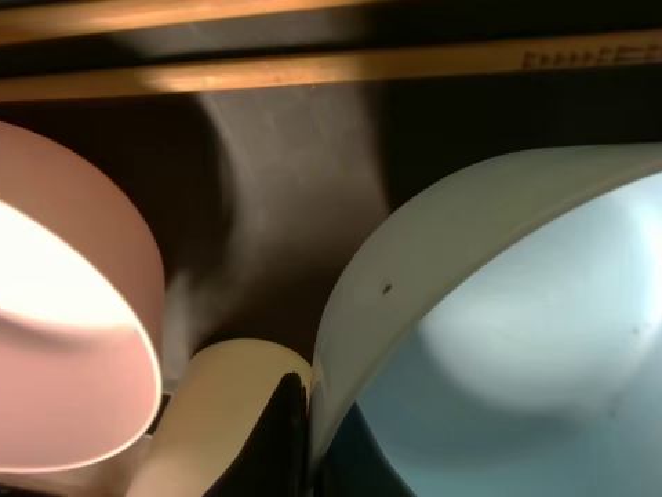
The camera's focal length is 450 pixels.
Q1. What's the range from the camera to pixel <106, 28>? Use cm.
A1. 10.8 centimeters

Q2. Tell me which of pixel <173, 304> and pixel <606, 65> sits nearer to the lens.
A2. pixel <606, 65>

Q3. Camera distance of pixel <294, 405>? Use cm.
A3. 8.0 centimeters

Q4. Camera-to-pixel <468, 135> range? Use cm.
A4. 13.0 centimeters

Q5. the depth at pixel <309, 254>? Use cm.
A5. 15.4 centimeters

